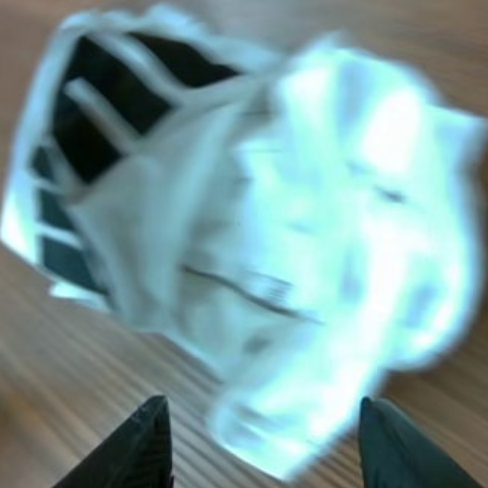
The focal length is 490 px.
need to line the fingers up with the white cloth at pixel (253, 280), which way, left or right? left
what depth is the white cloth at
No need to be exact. 21 cm
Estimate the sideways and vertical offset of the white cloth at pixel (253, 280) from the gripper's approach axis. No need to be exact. 1 cm to the left; 3 cm down
